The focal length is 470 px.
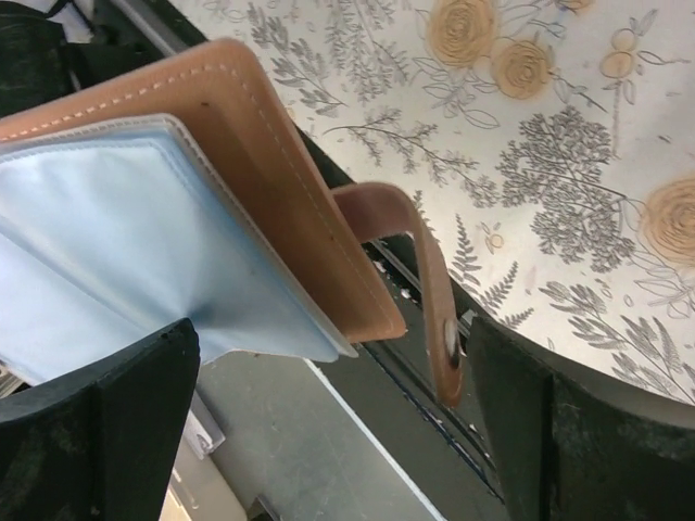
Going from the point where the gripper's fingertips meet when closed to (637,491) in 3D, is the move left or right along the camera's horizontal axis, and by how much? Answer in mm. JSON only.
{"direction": "right", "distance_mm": 45}

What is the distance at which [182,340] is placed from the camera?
0.130 metres

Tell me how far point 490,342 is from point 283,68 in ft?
0.895

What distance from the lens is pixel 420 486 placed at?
35.4cm

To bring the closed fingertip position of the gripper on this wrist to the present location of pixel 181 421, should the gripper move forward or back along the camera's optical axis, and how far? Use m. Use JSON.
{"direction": "back", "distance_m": 0.021}

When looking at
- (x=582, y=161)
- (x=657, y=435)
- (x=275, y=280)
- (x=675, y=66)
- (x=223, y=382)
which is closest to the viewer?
(x=657, y=435)

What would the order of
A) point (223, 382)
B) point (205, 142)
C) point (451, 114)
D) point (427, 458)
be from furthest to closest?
point (223, 382) > point (427, 458) > point (451, 114) > point (205, 142)

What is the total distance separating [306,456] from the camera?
44.4 cm

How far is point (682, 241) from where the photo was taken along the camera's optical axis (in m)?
0.214

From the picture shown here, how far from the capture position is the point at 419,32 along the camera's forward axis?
0.265 m

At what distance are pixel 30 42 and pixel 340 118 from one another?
0.754 ft

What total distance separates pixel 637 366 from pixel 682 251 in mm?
63

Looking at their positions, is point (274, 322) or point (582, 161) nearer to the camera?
point (274, 322)

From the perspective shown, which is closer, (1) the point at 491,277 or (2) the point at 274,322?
(2) the point at 274,322

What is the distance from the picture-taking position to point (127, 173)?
0.094 metres

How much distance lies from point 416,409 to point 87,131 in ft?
0.970

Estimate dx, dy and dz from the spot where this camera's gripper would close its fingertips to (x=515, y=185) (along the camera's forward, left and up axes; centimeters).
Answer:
(10.6, -9.5, 6.1)

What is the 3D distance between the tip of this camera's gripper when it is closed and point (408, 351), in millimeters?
194

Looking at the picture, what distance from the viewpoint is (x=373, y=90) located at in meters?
0.294

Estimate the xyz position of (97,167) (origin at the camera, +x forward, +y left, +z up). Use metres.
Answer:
(0.094, 0.051, 0.019)

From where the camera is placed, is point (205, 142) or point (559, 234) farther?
point (559, 234)

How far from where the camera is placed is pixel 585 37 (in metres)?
0.217

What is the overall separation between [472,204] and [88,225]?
21.2cm

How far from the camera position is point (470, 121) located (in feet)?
0.855

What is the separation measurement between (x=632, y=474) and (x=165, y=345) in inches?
3.99

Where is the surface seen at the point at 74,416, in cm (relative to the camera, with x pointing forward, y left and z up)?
(7.7, 4.6, -2.6)

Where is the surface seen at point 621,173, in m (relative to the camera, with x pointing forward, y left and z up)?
(0.222, -0.128, 0.041)
